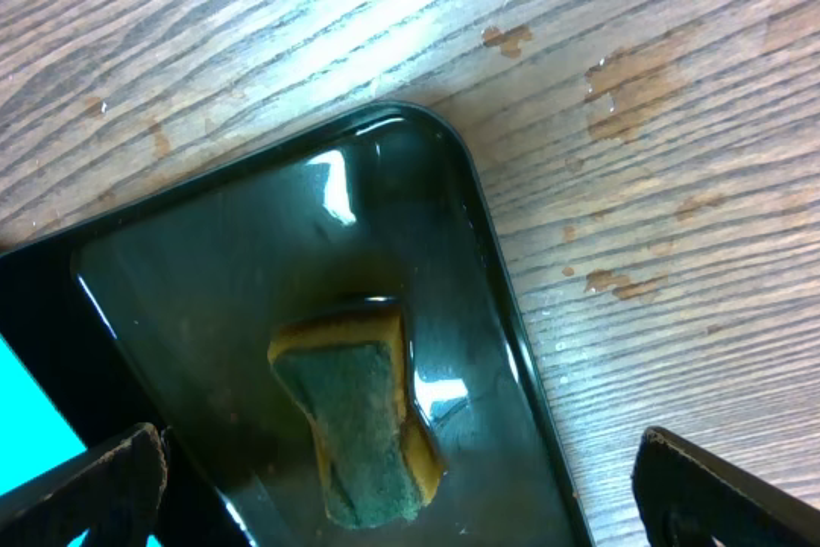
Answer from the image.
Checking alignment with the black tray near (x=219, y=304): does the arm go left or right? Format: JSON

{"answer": "left"}

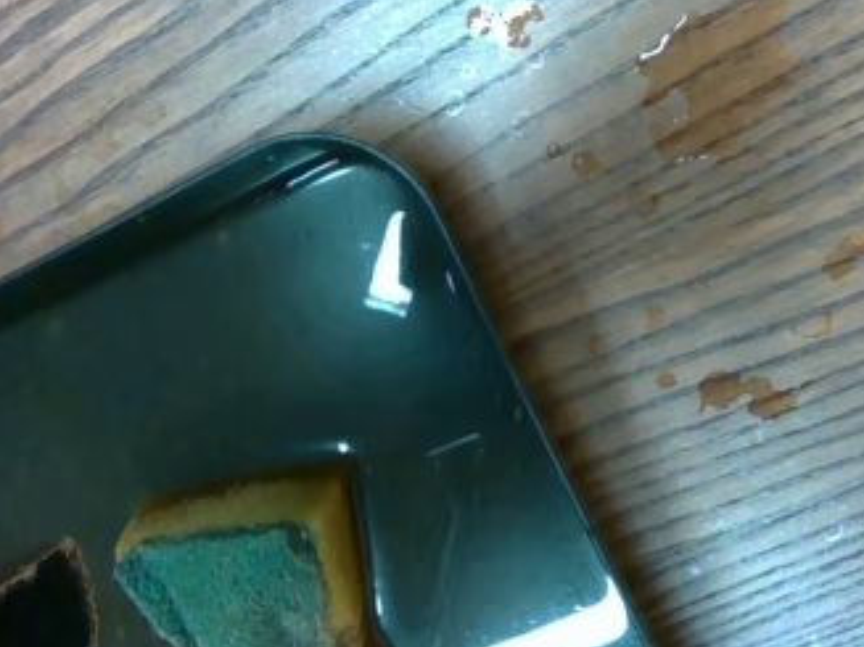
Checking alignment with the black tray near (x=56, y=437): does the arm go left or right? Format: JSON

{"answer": "left"}

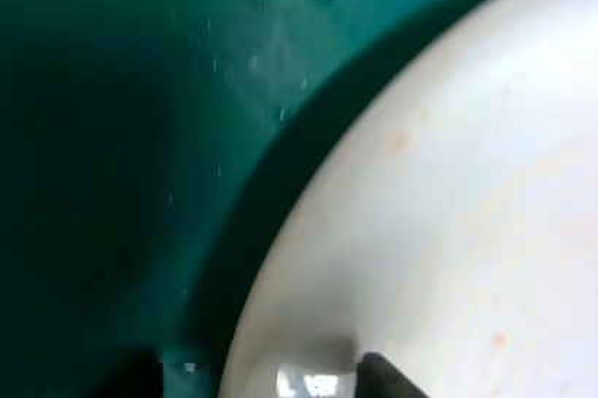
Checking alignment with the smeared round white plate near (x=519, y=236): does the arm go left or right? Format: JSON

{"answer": "right"}

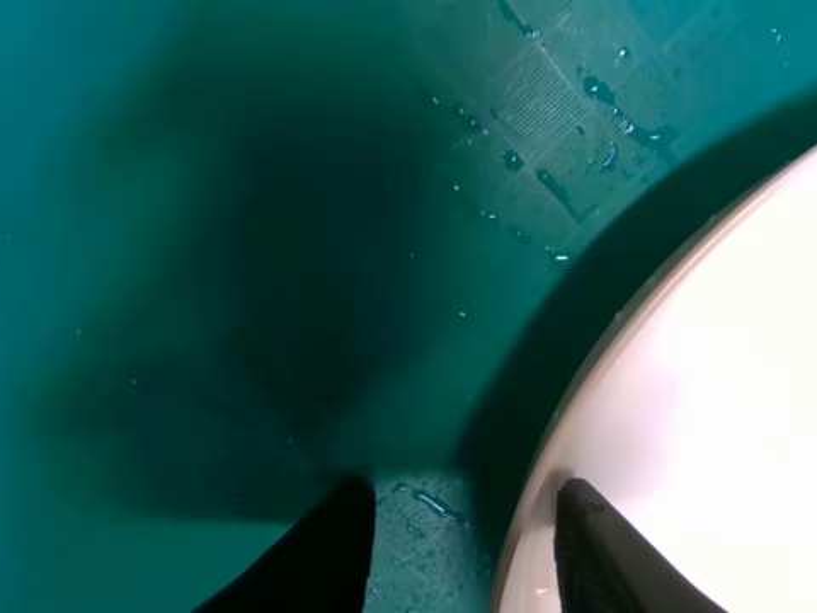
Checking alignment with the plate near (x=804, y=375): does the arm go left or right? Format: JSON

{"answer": "right"}

